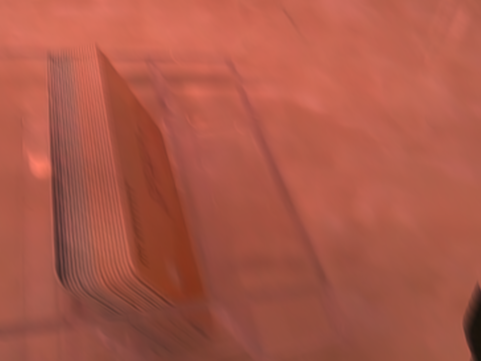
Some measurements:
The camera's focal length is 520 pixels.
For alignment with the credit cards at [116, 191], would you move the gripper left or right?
The credit cards at [116, 191]? left.

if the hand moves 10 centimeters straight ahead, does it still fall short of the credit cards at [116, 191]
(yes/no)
No.

